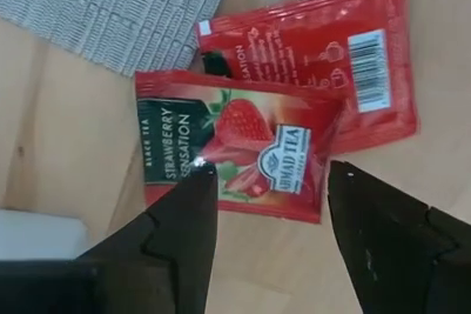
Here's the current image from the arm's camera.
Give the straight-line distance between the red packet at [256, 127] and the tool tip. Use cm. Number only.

3.0

